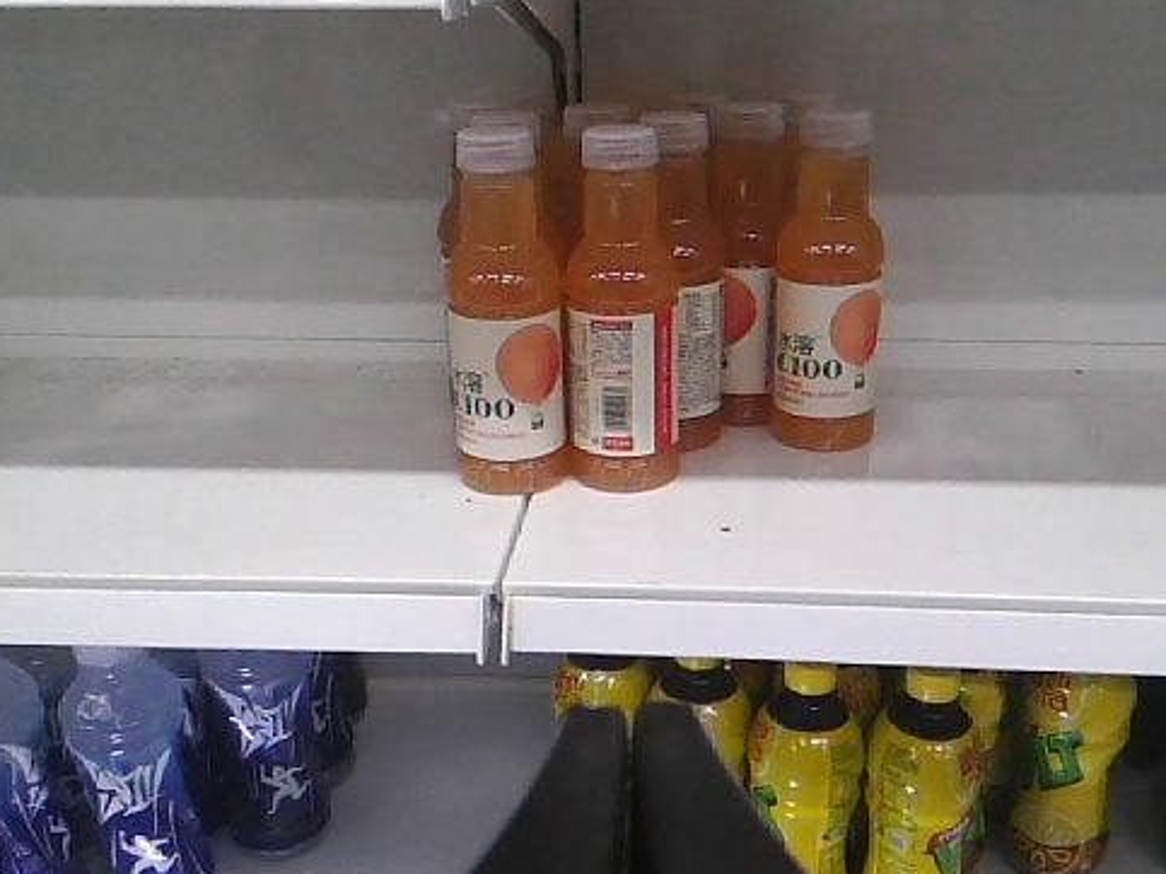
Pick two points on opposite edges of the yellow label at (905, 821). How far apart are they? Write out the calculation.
Physical size ≈ 5.4 cm
Endpoints: (870, 818), (966, 828)
Size in the image = sqrt((966 - 870)^2 + (828 - 818)^2) = 97 px
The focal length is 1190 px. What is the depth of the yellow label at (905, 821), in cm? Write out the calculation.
Depth = focal length * physical size / size in the image = 1190 * 5.4 / 97 = 66.2 cm
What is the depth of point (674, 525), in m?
0.64
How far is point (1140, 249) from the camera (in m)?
0.82
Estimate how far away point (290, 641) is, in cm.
59.3
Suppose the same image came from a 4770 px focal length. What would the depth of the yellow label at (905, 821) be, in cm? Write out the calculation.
Depth = focal length * physical size / size in the image = 4770 * 5.4 / 97 = 265.5 cm
